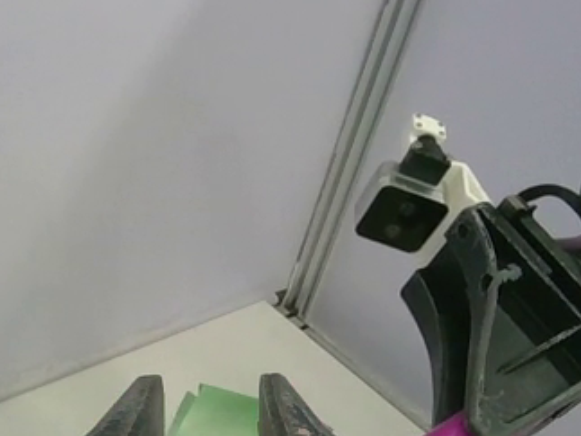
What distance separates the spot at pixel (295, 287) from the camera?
1053 mm
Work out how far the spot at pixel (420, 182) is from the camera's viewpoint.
392 mm
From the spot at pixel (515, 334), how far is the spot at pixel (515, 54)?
552 mm
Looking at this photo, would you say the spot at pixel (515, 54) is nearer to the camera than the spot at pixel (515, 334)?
no
